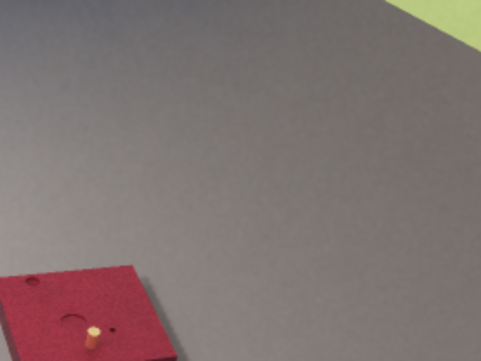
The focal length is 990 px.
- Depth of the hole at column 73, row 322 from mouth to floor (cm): 0.4 cm
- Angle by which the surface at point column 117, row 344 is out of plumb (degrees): 90 deg
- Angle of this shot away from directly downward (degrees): 58 deg
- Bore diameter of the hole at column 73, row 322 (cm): 2.9 cm
